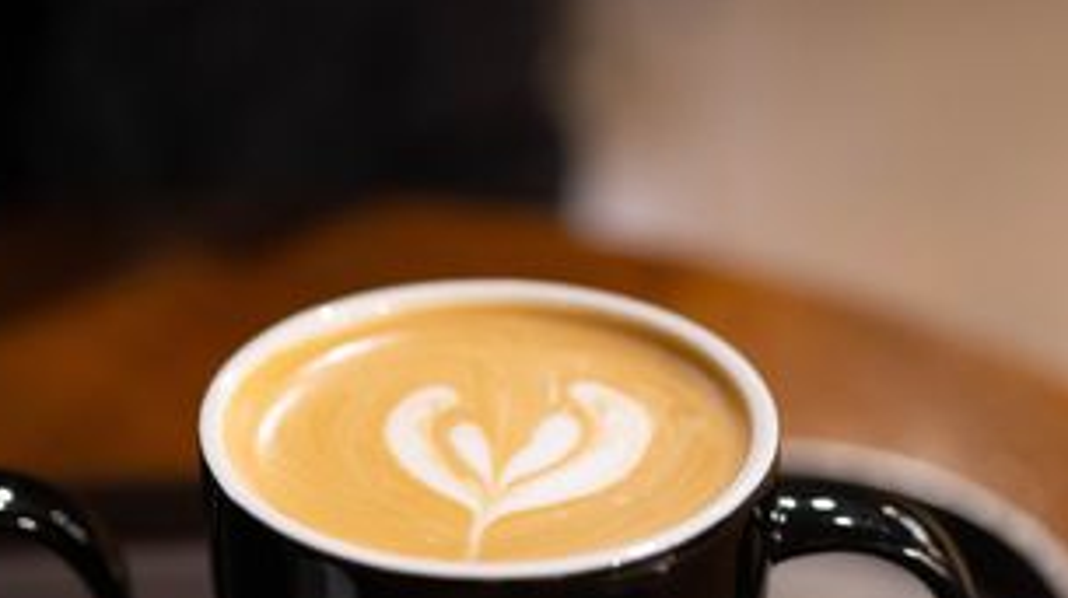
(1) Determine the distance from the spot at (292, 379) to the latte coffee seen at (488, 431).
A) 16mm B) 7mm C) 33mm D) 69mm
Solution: C
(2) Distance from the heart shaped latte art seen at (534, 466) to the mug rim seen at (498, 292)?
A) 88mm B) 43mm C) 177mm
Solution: B
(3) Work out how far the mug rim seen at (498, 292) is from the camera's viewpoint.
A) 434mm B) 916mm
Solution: A
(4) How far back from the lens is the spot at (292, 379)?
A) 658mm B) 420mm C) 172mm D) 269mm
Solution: B
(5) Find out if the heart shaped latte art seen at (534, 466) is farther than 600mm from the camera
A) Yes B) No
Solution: B
